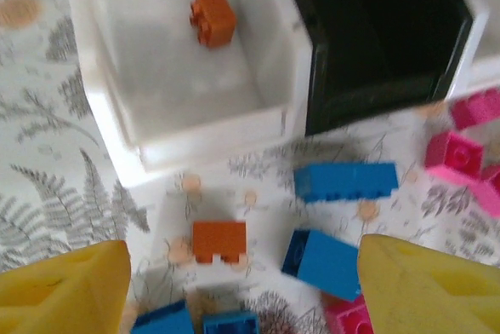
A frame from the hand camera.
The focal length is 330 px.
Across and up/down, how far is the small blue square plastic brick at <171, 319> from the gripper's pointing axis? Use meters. 0.038 m to the left and 0.096 m down
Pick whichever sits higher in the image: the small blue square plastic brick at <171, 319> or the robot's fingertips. The robot's fingertips
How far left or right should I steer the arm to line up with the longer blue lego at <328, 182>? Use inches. 2.2 in to the right
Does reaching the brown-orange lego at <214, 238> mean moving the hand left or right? Left
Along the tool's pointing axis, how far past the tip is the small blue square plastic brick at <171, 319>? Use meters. ~0.046 m
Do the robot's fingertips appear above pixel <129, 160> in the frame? No
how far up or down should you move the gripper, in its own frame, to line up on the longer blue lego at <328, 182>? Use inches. 2.0 in down
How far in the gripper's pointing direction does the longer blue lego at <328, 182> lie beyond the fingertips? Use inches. ~4.4 in
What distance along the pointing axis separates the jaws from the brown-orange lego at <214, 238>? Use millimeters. ~79 mm
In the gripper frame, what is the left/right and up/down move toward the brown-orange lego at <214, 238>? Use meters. 0.016 m to the left and 0.069 m down
